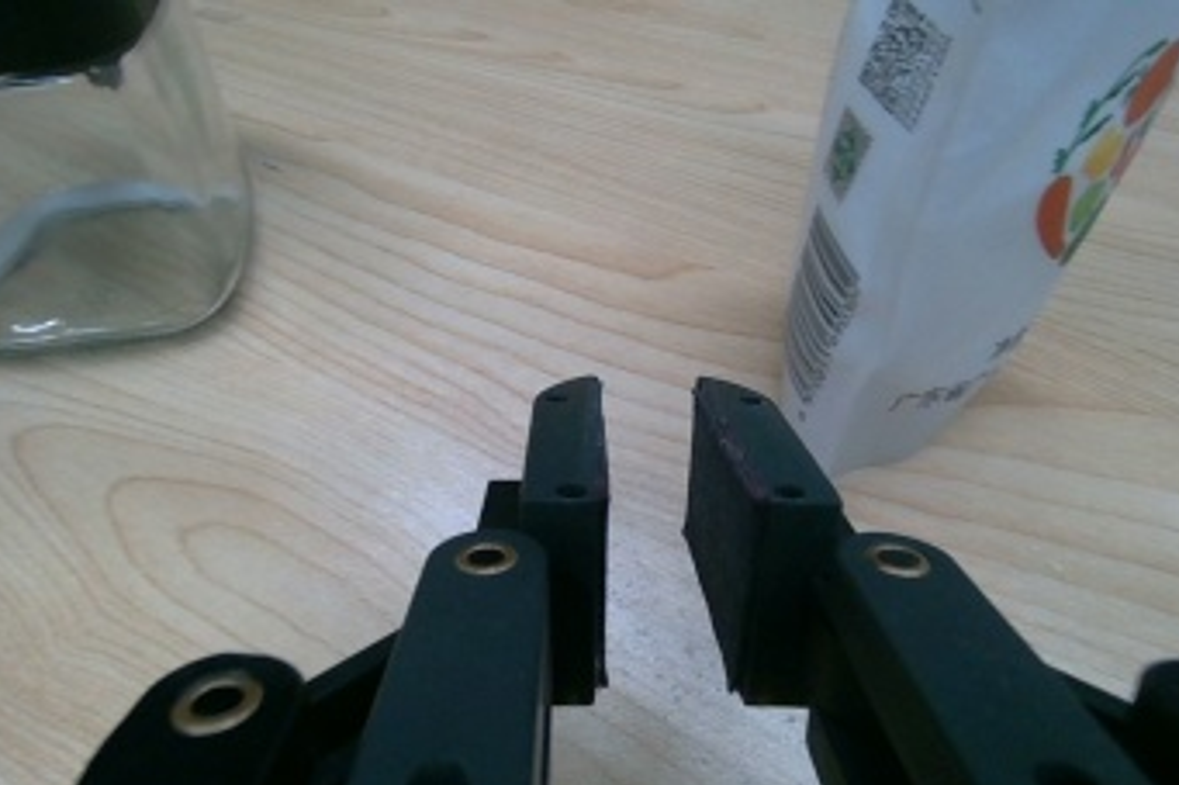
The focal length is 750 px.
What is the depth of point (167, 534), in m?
0.146
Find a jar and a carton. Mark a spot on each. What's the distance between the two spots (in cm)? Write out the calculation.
Jar: at (43, 191), depth ≈ 14.9 cm
Carton: at (973, 209), depth ≈ 11.2 cm
Gap across the image ≈ 16.7 cm
Depth gap = 14.9 - 11.2 = 3.7 cm
Distance = √(gap across the image² + depth gap²) = √(16.7² + 3.7²) = 17.1 cm
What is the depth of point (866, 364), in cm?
13.3
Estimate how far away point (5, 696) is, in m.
0.124
